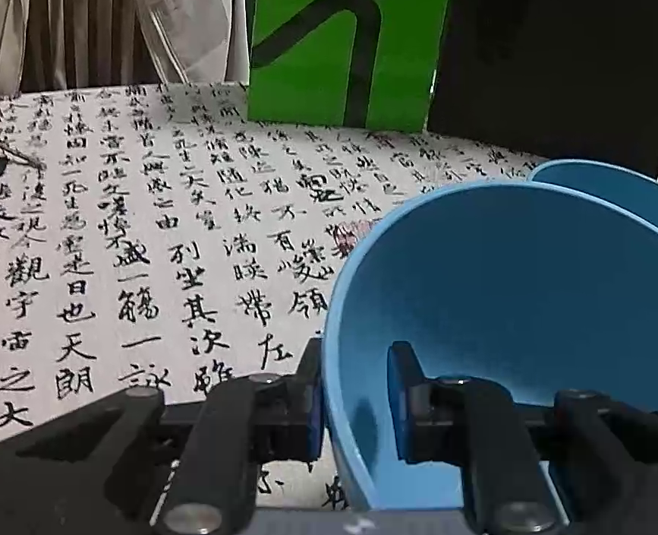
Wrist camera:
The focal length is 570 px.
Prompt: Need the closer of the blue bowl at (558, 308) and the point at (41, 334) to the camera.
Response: The blue bowl at (558, 308) is nearer.

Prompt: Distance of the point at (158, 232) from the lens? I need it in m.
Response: It's roughly 0.373 metres from the lens.

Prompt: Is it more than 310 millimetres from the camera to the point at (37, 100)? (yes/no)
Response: Yes

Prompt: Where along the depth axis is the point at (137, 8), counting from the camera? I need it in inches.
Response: 40.9 inches from the camera.

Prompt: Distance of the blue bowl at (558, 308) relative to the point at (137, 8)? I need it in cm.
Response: My estimate is 110.6 centimetres.

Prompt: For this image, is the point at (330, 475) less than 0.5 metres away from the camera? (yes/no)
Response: Yes

